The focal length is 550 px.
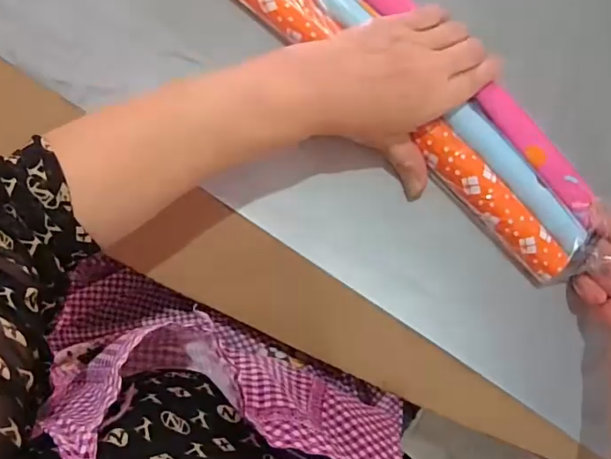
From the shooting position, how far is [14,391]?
193 mm

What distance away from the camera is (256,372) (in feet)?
0.983

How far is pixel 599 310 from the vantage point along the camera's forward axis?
0.386m

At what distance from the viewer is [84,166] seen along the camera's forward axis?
0.276 metres

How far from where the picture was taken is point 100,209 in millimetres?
282

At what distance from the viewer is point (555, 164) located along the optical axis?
0.390 meters

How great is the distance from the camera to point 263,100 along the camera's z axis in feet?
0.990

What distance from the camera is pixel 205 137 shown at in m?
0.291
